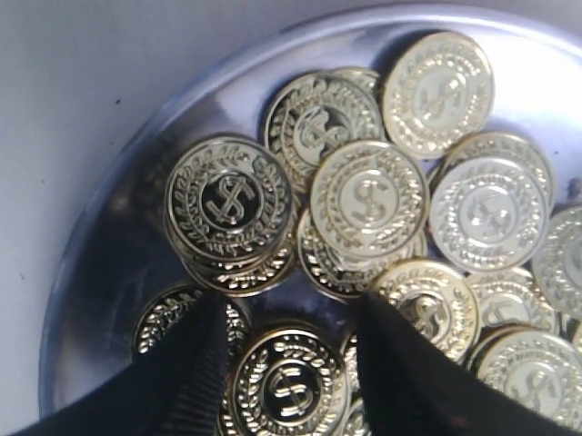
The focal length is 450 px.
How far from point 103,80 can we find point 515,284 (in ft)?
0.432

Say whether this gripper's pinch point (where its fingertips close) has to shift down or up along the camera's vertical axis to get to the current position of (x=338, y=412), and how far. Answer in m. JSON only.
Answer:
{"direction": "down", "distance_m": 0.025}

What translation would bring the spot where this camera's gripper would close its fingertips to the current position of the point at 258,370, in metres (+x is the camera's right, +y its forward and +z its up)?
(-0.010, 0.003, -0.013)

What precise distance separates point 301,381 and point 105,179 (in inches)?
2.95

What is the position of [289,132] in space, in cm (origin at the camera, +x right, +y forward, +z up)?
(0.0, 12.3, 1.9)

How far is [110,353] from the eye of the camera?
0.120 m

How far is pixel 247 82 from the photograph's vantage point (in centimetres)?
12.0

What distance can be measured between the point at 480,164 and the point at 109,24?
0.111m

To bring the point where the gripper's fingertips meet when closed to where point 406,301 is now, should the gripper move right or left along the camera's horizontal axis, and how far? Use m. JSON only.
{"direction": "right", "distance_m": 0.032}

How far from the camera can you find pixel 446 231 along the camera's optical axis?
0.129 metres

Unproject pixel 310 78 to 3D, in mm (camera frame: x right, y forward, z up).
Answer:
(6, 122, 33)

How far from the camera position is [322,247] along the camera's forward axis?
125 millimetres

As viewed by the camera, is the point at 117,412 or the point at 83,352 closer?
the point at 117,412

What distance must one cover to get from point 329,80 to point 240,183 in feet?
0.122

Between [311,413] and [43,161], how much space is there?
0.101 m

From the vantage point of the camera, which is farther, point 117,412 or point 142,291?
point 142,291

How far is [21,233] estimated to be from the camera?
0.124 m

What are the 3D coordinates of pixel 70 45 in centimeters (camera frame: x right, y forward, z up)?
(-6.0, 12.5, 4.2)

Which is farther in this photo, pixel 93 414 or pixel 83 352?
pixel 83 352

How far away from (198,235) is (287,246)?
24 millimetres

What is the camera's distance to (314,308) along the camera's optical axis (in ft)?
0.416

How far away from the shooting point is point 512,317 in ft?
0.436

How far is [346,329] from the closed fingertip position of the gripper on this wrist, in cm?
1.7

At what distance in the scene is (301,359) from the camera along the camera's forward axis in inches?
4.87

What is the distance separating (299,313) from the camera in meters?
0.127
